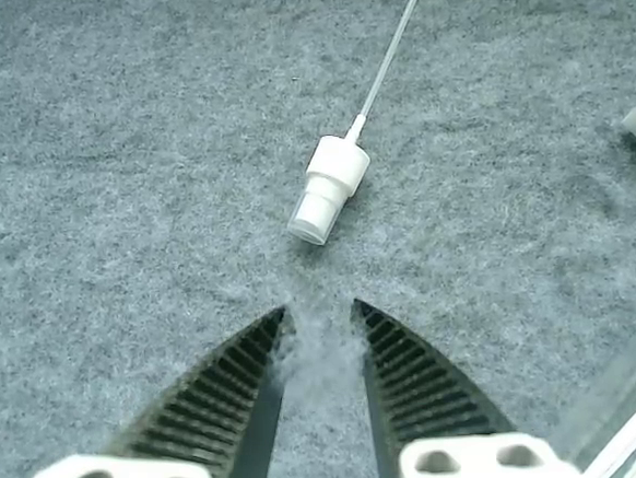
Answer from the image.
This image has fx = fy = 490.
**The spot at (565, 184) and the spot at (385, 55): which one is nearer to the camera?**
the spot at (565, 184)

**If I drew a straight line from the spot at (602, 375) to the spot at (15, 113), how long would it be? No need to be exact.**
roughly 29 cm

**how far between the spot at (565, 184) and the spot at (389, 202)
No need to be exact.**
roughly 7 cm

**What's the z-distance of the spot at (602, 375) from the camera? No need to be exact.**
roughly 18 cm

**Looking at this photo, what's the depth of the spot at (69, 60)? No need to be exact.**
roughly 26 cm

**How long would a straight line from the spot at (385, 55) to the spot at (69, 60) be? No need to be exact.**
roughly 16 cm

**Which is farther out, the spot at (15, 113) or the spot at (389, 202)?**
the spot at (15, 113)

